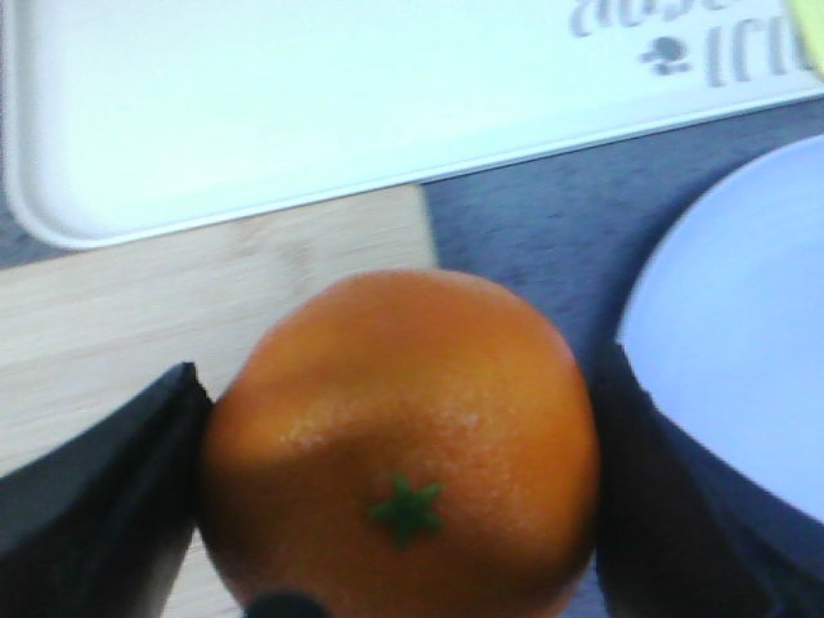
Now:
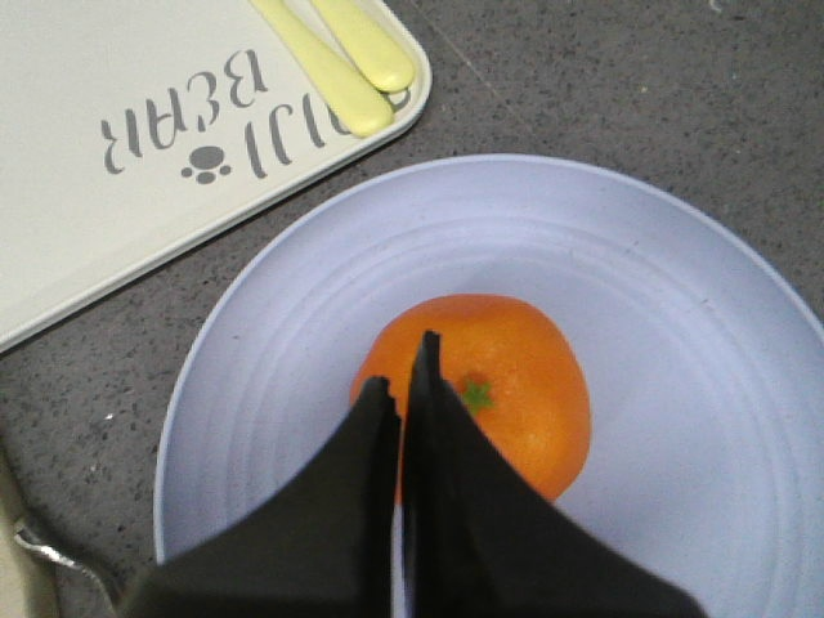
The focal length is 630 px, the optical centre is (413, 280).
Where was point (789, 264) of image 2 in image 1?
out of view
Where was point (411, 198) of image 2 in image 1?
out of view
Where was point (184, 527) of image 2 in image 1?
hidden
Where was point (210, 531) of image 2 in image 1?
hidden
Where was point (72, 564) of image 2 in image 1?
hidden
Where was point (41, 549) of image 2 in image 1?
hidden
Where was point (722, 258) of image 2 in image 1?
out of view
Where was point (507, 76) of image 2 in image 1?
out of view
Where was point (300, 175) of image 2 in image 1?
[775, 100]
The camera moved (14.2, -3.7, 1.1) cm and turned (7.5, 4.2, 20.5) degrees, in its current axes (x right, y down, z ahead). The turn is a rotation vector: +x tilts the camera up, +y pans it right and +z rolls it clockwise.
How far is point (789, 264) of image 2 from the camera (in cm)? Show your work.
In image 1: out of view, so can't triangulate
Depth by eye ≈ 25.6 cm
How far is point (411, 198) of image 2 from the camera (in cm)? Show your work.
In image 1: out of view, so can't triangulate
Depth by eye ≈ 24.2 cm
